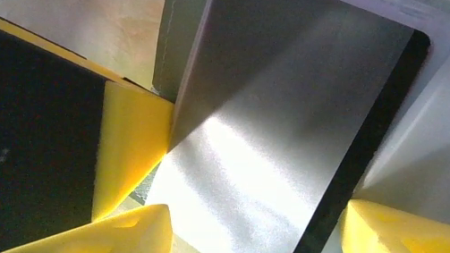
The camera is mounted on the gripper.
* **the open card holder at column 181, row 19/the dark card at column 292, row 126 closer to jaws:** The dark card
